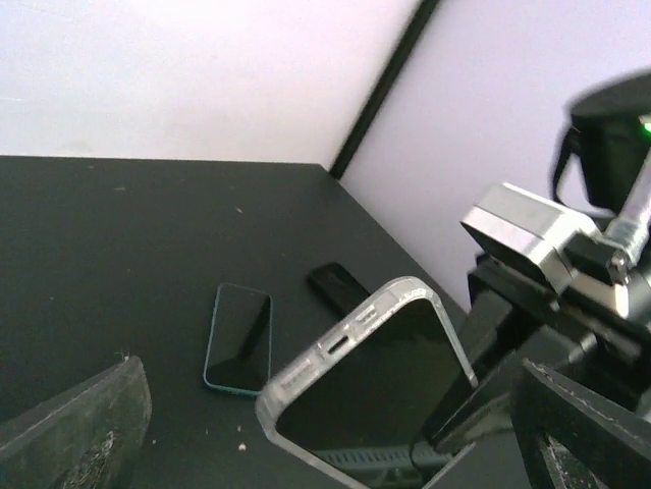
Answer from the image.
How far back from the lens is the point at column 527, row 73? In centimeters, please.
68.6 cm
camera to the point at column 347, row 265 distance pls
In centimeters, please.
68.3 cm
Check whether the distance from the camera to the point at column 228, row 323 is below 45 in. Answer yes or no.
yes
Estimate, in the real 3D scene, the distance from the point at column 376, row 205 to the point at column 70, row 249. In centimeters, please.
63.4 cm
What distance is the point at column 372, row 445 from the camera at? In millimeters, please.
164 mm
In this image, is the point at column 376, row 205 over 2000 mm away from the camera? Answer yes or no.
no
